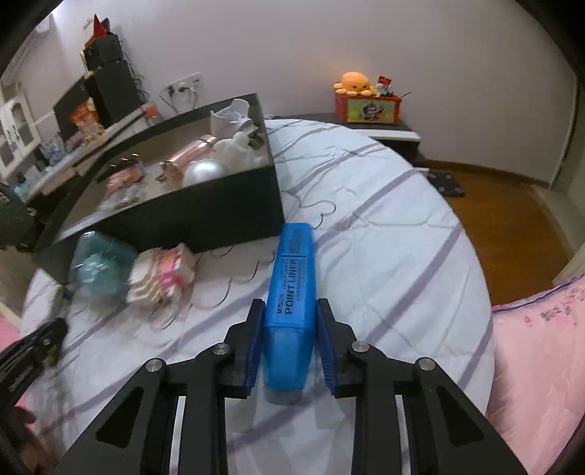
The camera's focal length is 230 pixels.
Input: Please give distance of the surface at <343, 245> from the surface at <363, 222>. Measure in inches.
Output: 1.0
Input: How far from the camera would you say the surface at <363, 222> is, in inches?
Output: 6.1
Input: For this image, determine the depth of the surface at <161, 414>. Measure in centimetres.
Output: 4.6
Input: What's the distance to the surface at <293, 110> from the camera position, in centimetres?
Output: 113.7
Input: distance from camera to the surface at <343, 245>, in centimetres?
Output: 14.5
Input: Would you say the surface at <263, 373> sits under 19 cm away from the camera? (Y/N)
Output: Y
